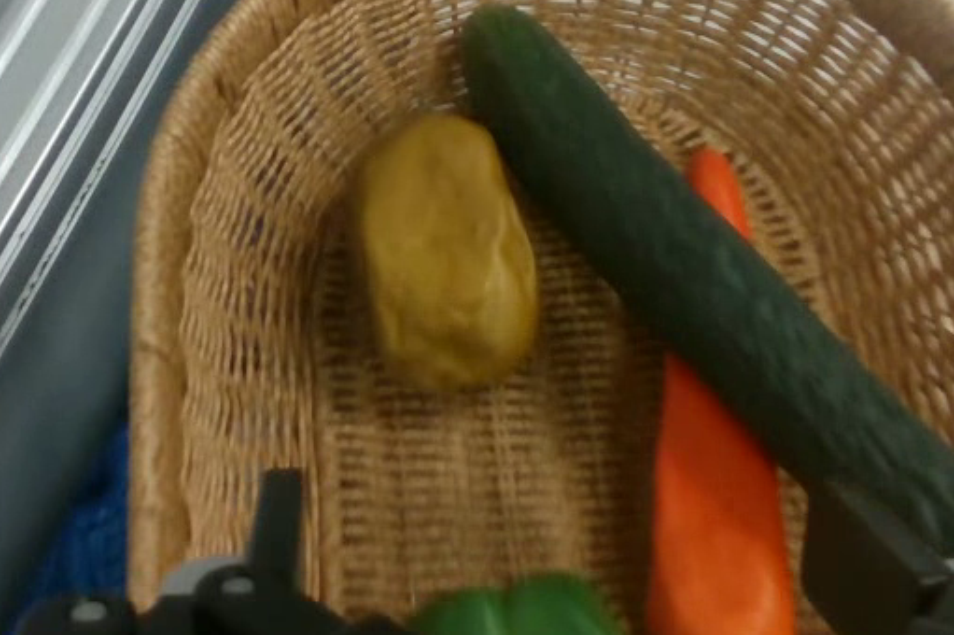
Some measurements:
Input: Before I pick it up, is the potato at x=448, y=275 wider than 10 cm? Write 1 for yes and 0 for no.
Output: 0
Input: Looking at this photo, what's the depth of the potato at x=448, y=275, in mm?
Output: 337 mm
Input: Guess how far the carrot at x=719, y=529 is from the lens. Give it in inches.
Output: 12.6 in
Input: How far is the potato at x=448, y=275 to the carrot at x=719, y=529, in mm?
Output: 105 mm
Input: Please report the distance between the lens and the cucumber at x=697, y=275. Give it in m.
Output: 0.338 m
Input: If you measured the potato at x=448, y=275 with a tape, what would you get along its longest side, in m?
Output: 0.088 m
